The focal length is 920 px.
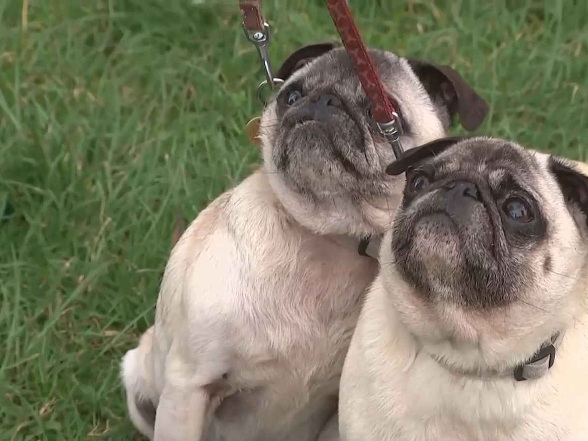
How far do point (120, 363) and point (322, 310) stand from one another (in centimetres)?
143

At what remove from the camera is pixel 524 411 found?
8.48 ft

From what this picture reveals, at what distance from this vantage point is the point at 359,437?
2.75 metres

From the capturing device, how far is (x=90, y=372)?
4.34 metres

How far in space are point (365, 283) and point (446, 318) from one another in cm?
75

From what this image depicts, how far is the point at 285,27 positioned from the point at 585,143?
1.95 m

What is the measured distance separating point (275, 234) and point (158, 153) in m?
2.11

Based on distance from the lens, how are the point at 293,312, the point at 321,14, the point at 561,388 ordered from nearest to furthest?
the point at 561,388
the point at 293,312
the point at 321,14

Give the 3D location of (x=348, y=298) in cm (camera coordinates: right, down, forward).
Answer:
(19, 27, 323)

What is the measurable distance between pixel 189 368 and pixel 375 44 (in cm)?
317

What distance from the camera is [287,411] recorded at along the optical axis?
11.1 ft

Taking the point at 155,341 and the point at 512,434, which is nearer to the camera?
the point at 512,434

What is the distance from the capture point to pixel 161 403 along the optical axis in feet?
11.0

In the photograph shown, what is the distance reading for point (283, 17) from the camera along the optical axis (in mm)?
5791

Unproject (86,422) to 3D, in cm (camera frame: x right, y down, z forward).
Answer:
(-92, 90, 412)

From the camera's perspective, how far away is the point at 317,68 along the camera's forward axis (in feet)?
10.7

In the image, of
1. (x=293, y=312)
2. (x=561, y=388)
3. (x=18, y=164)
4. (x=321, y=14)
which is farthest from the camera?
(x=321, y=14)

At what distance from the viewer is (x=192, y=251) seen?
11.4 feet

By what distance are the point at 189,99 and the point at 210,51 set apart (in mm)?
382

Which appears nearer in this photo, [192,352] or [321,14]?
[192,352]

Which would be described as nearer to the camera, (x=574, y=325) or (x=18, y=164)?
(x=574, y=325)

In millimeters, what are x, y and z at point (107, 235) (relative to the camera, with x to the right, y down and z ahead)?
(-953, 79, 4755)

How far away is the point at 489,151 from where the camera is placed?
8.81 ft
